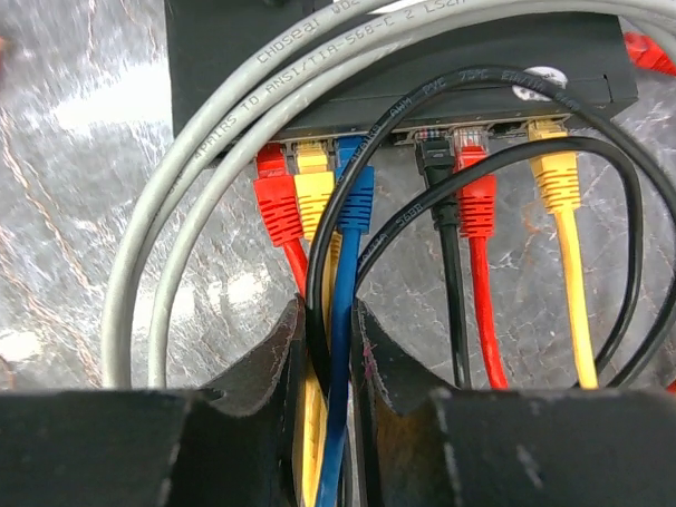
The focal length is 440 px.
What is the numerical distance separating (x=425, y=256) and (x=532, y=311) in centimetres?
6.6

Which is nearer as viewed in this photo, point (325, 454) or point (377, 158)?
point (325, 454)

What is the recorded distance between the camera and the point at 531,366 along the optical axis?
238 millimetres

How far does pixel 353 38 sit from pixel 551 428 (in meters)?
0.109

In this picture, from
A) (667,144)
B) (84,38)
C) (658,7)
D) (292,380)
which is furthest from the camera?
(667,144)

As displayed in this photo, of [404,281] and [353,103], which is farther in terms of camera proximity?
[404,281]

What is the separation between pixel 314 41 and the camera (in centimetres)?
12.2

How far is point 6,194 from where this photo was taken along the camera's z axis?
0.670 feet

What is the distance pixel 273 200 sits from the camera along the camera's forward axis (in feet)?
0.464

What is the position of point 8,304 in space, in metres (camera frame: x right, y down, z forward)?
(-0.165, 0.026, 0.216)

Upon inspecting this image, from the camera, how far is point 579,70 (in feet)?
0.449

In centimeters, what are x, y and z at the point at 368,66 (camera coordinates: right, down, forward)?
(0.9, -5.6, 12.9)

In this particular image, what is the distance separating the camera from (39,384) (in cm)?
22.6

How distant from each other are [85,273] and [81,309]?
1.9 centimetres

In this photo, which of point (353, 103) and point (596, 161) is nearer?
point (353, 103)

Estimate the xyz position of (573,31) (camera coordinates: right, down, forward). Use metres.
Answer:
(0.074, -0.070, 0.136)

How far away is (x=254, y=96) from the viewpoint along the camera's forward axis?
0.117 metres

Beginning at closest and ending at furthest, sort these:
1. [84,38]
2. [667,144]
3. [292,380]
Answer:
[292,380]
[84,38]
[667,144]

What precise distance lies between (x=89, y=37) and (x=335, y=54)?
140mm

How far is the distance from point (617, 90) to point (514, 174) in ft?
0.253

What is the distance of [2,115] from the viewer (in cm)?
19.7

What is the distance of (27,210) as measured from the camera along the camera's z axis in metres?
0.206

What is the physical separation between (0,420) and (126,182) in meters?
0.194
